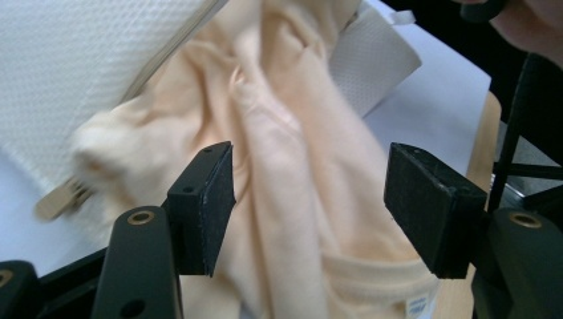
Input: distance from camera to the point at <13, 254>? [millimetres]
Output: 139mm
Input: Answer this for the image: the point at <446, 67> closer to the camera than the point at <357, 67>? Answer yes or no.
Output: No
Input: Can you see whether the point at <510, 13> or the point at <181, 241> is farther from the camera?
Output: The point at <510, 13>
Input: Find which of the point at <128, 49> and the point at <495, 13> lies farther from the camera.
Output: The point at <495, 13>
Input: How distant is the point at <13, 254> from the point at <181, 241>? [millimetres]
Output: 129mm
